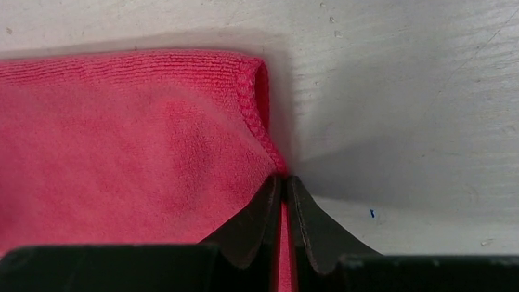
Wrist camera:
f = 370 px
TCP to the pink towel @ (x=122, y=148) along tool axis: 1.8 cm
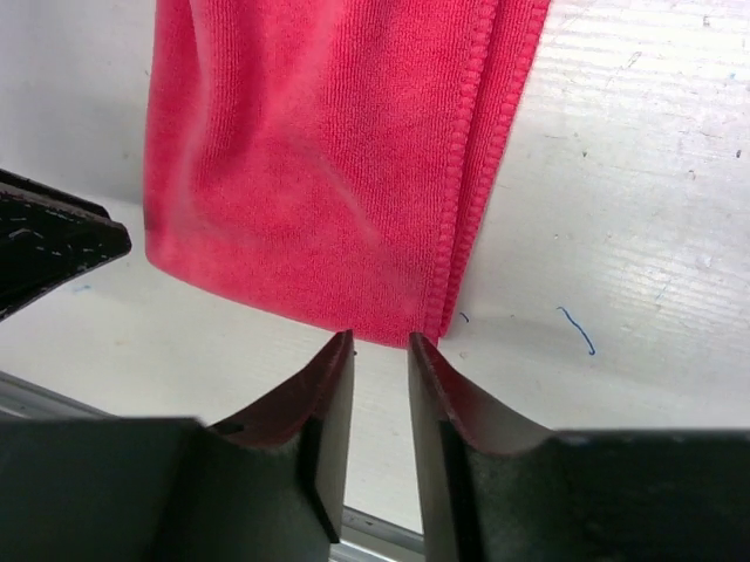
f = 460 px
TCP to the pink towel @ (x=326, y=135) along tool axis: 6.7 cm
